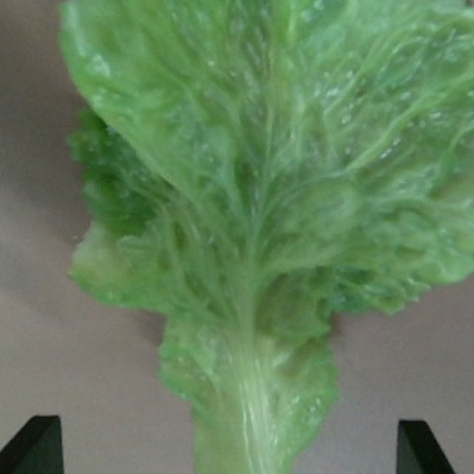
Image vertical correction to aim the gripper at the crinkled green lettuce leaf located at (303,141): up
the crinkled green lettuce leaf left-right relation to gripper: right
